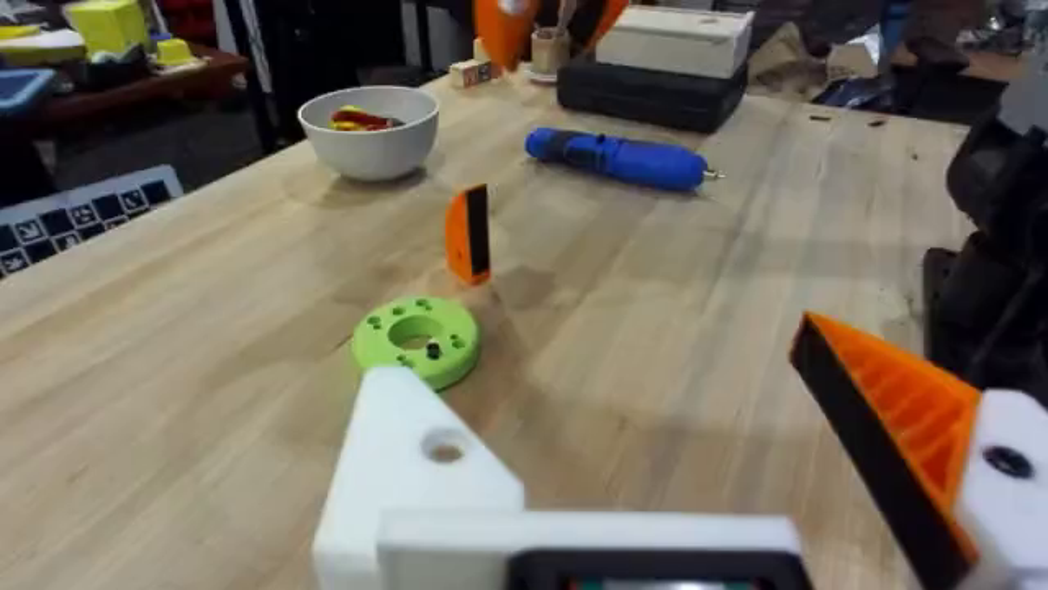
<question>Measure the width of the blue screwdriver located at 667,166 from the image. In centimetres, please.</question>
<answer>Best guess: 4.4 cm.</answer>
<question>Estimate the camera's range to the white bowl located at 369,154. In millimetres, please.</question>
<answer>607 mm or so.</answer>
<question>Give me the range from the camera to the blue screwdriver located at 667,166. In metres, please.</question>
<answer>Roughly 0.618 m from the viewpoint.</answer>
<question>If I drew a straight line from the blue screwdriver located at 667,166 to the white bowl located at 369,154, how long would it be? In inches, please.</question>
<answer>Looks like 12.1 in.</answer>
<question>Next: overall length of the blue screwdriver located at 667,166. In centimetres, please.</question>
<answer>I'd say 22.1 cm.</answer>
